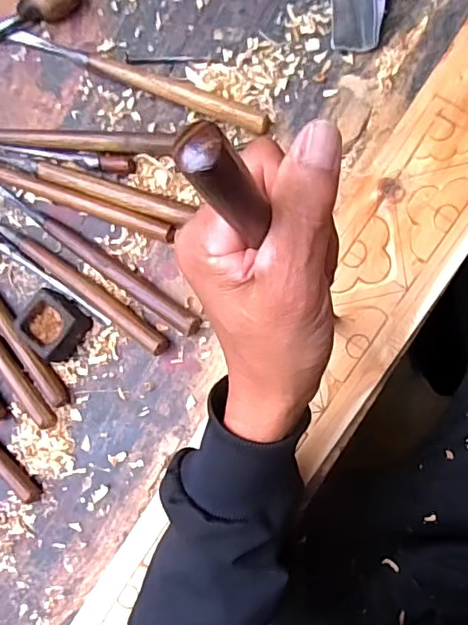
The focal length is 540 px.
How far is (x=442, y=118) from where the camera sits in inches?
16.69

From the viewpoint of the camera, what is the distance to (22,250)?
51.2 cm

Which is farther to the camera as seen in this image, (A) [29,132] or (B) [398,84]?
(A) [29,132]

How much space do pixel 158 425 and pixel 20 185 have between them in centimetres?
24.3

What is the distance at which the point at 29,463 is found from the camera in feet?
1.617

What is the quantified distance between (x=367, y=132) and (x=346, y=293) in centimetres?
13.8

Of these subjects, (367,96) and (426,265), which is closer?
(426,265)

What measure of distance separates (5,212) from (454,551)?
0.497 metres

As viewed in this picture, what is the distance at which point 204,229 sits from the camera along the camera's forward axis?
0.243m

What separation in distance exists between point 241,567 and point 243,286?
16.7cm

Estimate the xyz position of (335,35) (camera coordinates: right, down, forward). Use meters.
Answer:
(0.083, -0.211, 0.477)

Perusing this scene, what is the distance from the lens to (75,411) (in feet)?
1.613

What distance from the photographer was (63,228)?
510mm

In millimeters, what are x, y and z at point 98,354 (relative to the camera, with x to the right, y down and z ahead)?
(-119, 42, 493)

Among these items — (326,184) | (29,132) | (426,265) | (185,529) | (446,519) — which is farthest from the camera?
(29,132)

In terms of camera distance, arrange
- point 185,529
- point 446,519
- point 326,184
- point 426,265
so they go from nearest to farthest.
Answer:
point 326,184 → point 185,529 → point 426,265 → point 446,519

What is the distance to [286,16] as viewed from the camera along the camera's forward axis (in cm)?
49.6

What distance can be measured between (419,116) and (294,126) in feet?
0.332

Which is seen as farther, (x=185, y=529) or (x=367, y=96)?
(x=367, y=96)

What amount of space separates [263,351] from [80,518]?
12.81 inches

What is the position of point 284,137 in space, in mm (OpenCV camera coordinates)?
(43, -136, 477)

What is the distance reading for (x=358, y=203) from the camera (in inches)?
16.90

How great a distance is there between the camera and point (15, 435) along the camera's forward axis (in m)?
0.501
